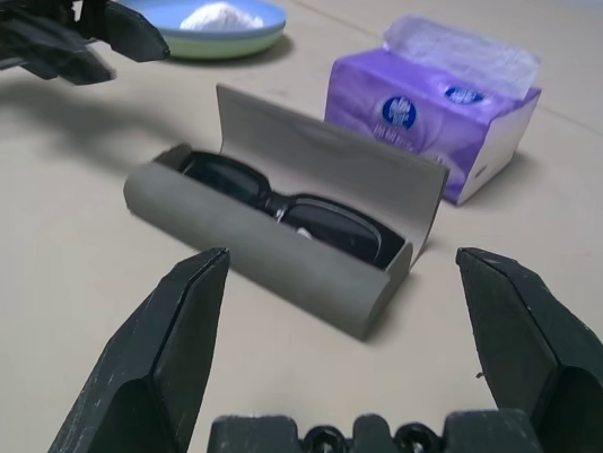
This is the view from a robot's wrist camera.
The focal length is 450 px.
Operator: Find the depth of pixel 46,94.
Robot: approximately 36.2 cm
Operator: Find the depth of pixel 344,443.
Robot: approximately 6.1 cm
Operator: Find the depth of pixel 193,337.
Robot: approximately 9.7 cm
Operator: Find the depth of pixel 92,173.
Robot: approximately 28.1 cm
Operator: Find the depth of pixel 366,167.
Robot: approximately 25.4 cm
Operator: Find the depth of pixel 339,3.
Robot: approximately 74.6 cm
